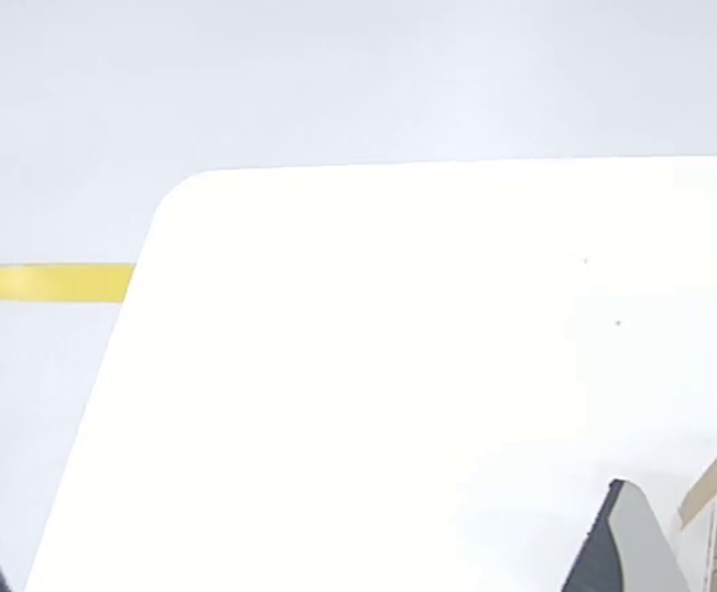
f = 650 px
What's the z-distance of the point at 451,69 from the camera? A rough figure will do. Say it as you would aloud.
One hundred fifty-three centimetres

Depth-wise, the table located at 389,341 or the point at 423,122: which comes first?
The table located at 389,341

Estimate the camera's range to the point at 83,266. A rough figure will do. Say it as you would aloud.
One hundred forty-three centimetres

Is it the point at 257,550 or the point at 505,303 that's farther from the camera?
The point at 505,303

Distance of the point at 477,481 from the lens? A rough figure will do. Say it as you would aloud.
Forty-one centimetres

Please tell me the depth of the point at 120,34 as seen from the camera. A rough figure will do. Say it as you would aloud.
One hundred eighty-six centimetres

